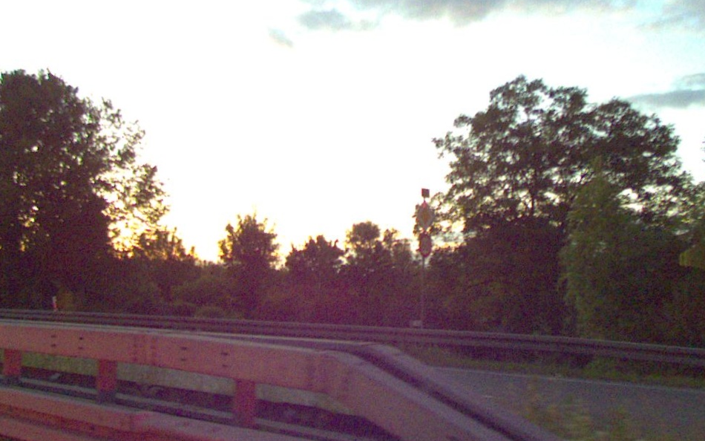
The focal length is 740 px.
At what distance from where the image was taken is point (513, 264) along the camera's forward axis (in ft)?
106

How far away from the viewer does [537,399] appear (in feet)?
36.5

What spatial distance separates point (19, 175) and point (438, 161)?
18683 millimetres

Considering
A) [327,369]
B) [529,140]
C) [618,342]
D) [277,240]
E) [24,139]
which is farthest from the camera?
[277,240]

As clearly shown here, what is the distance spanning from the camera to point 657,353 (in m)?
14.2

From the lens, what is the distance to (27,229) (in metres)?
34.3

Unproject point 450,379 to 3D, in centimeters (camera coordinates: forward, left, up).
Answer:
(1375, -180, -287)

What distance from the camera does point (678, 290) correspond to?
57.5ft

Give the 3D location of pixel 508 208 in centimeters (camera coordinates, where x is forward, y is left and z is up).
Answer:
(3135, -641, 43)

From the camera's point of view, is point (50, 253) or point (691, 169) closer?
point (50, 253)

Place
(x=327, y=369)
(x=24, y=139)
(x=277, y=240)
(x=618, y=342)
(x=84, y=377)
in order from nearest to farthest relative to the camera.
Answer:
(x=84, y=377)
(x=327, y=369)
(x=618, y=342)
(x=24, y=139)
(x=277, y=240)

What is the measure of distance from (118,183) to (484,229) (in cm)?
1636

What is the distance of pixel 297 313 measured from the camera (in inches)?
1432

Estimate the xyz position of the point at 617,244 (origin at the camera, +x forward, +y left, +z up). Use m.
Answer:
(18.88, -6.54, -0.60)

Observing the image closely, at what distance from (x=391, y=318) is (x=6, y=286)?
60.3 ft

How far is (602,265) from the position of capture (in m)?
19.7

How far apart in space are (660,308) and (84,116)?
2669 cm

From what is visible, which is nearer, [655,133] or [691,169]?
[655,133]

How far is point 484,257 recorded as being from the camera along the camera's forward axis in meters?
31.2

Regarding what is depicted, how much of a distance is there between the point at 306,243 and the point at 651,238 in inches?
2363

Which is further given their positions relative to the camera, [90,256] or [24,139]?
[90,256]

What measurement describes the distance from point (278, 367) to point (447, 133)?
72.0 ft

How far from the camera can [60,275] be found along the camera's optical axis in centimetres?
3260
